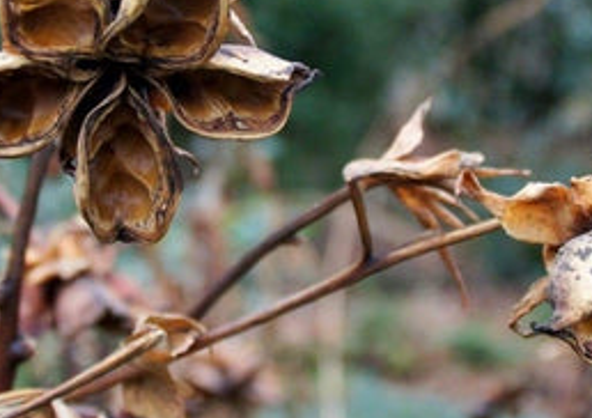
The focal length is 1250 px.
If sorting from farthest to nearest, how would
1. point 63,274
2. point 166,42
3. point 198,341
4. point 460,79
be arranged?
1. point 460,79
2. point 63,274
3. point 198,341
4. point 166,42

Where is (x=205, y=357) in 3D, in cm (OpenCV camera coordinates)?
(-6, 10, 82)

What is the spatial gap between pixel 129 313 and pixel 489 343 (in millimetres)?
4613

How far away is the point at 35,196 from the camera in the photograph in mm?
489

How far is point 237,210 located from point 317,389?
685mm

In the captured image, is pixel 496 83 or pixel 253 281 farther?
pixel 496 83

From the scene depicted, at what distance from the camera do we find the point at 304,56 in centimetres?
552

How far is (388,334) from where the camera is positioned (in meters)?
5.11

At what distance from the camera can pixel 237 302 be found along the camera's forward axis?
69.3 inches

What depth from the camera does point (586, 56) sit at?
8018 mm

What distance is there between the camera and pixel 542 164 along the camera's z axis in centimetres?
682

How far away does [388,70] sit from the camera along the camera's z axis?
19.5ft

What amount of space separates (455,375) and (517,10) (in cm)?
355

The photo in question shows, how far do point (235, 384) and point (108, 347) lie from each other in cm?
11

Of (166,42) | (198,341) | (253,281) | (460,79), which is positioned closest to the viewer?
(166,42)

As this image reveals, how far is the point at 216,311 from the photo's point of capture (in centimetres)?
176

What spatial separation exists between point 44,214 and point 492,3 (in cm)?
670

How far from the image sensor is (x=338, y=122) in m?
5.61

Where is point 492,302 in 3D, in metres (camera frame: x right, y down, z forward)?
(0.97, 0.46, 6.24)

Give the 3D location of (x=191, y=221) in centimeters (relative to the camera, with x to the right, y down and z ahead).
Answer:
(-13, 2, 151)

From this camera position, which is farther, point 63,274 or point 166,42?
point 63,274

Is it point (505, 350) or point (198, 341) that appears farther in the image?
point (505, 350)

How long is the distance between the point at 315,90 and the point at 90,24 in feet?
17.2
